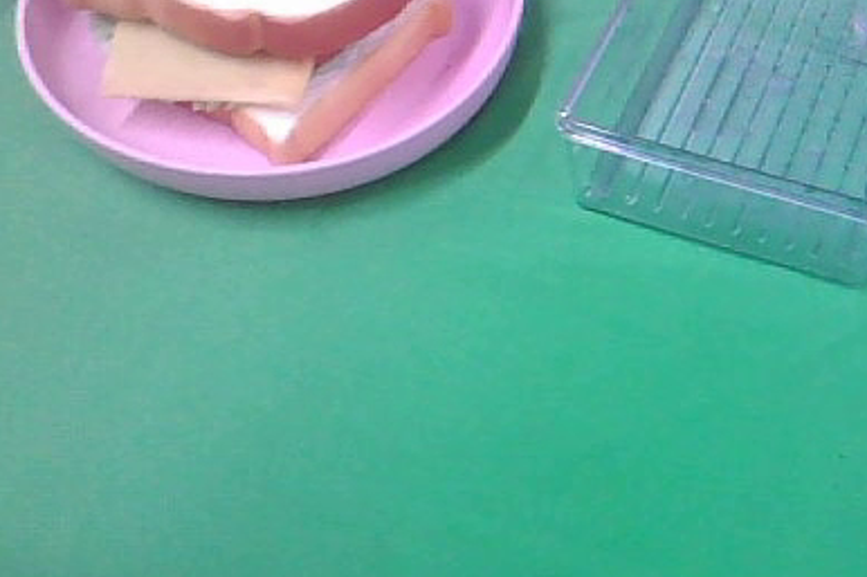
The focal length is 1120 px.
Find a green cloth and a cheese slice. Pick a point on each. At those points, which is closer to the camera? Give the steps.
Green cloth: at (598, 504), depth ~ 38.3 cm
Cheese slice: at (153, 63), depth ~ 45.0 cm
Comparison: 38.3 < 45.0
Answer: green cloth
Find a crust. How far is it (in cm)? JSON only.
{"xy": [234, 32], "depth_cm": 42.4}
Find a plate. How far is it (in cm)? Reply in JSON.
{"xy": [169, 144], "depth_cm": 45.2}
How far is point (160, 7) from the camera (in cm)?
43.5
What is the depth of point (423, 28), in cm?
48.1
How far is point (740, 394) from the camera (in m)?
0.405
